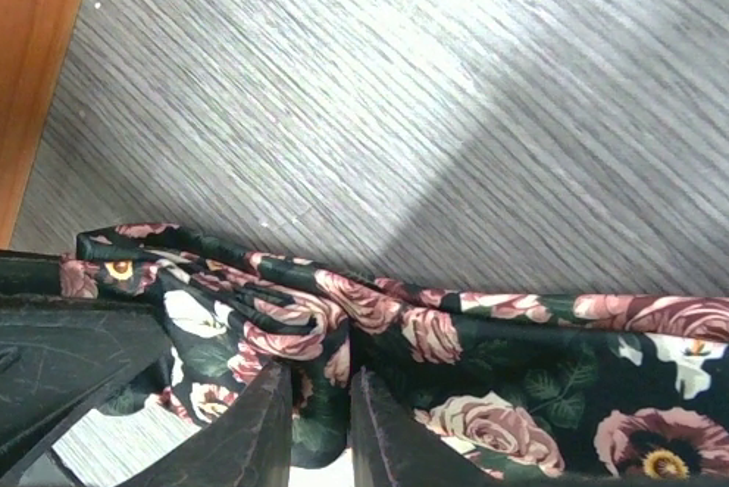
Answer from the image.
depth of the fabric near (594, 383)
About 11.2 cm from the camera.
Check: the fabric lies to the left of the end effector? Yes or no?
No.
